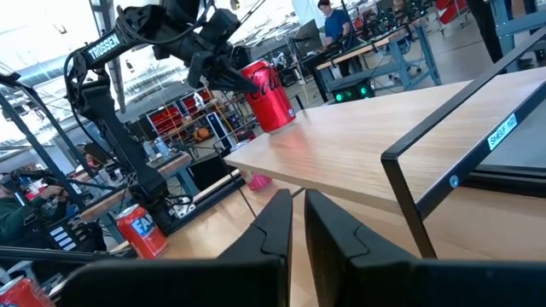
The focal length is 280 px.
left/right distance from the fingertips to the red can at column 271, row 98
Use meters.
Left 0.013 meters
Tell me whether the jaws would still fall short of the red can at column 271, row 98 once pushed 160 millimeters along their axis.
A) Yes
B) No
A
